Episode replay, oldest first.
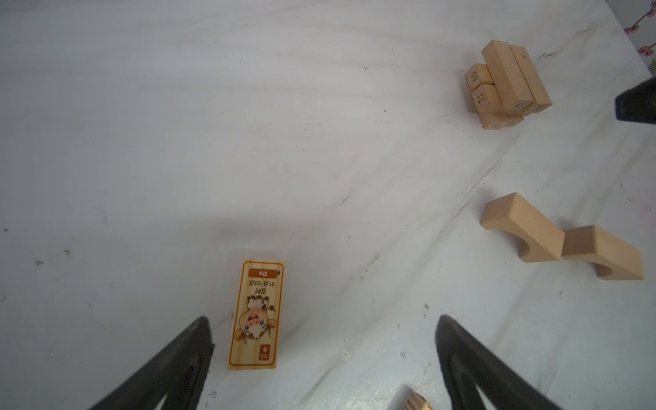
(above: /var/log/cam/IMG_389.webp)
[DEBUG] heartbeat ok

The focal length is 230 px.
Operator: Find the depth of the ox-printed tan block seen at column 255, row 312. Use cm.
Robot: 14.5 centimeters
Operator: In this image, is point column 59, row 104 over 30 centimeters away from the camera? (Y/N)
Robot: N
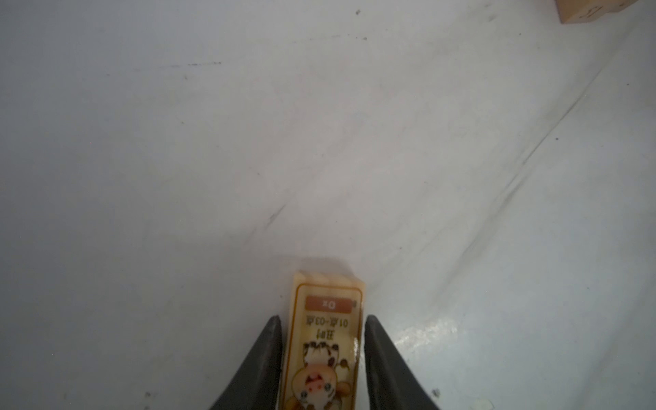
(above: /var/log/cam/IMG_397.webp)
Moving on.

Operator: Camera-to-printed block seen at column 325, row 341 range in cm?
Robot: 8.7 centimeters
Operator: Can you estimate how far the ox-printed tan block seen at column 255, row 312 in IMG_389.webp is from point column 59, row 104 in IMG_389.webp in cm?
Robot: 20.0 centimeters
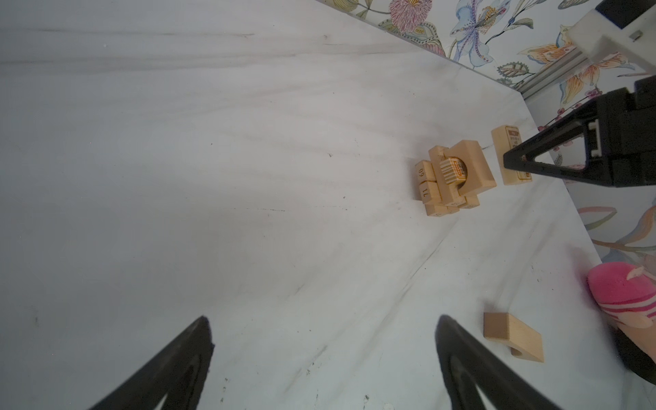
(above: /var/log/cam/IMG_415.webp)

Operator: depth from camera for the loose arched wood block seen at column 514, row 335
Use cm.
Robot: 26.3 centimeters
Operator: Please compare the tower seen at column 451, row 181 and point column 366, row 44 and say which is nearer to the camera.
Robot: the tower seen at column 451, row 181
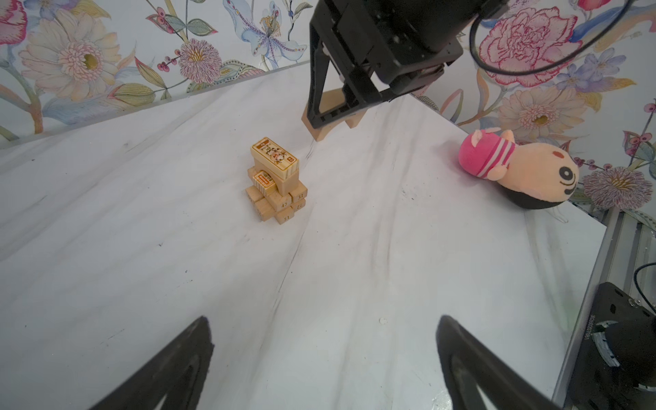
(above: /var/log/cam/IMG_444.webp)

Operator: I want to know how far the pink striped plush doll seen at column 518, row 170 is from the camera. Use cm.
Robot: 38.2 centimeters
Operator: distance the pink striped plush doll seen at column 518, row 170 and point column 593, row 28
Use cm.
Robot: 26.0 centimeters
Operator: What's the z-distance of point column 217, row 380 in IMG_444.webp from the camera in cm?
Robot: 23.1 centimeters
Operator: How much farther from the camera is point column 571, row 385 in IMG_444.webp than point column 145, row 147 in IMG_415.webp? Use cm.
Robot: 6.6 centimeters
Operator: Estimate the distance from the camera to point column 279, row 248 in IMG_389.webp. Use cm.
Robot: 17.5 centimeters
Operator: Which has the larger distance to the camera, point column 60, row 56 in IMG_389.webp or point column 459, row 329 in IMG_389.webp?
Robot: point column 60, row 56 in IMG_389.webp
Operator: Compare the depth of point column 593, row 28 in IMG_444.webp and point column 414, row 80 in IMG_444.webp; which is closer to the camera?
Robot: point column 414, row 80 in IMG_444.webp
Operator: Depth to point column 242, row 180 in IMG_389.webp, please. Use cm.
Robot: 18.3 centimeters
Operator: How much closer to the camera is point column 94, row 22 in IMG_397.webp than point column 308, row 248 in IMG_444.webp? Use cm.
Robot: 22.3 centimeters
